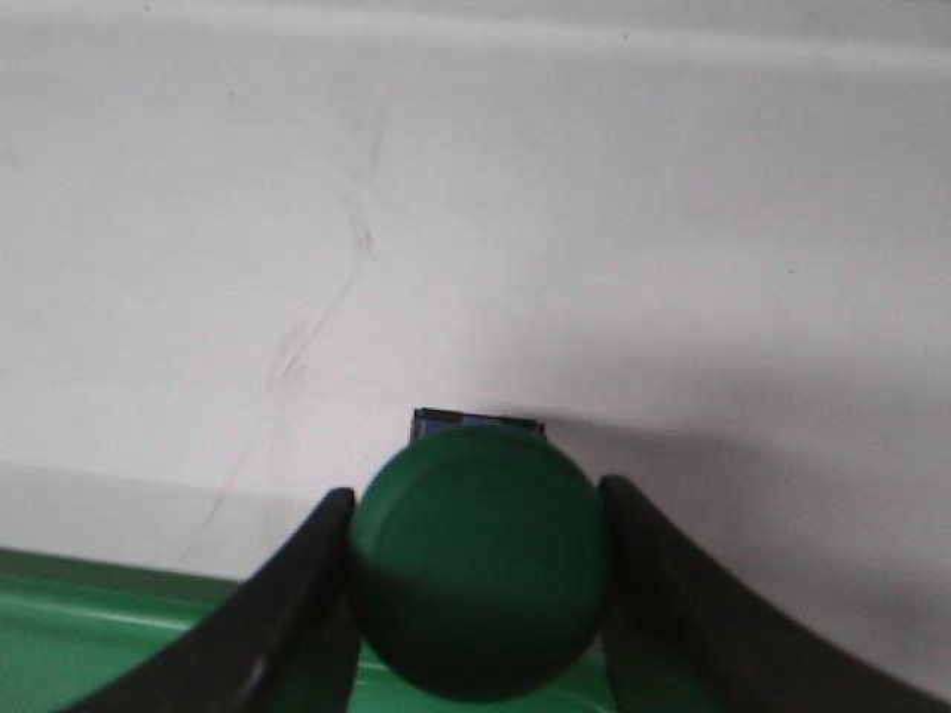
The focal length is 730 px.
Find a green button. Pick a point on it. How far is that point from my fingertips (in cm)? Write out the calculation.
Where the fingertips would meet: at (489, 540), depth ~ 11.7 cm
Green button: at (480, 542), depth ~ 9.5 cm
Forward = object depth - fingertip depth = 9.5 - 11.7 = -2.2 cm
Right of the fingertips ~ -0.2 cm
Down from the fingertips ~ -0.5 cm
Distance = sqrt(forward**2 + right**2 + down**2) = sqrt((-2.2)**2 + (-0.2)**2 + (-0.5)**2) = 2.3 cm
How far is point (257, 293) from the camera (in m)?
0.218
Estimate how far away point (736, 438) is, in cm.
20.2
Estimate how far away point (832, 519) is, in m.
0.198
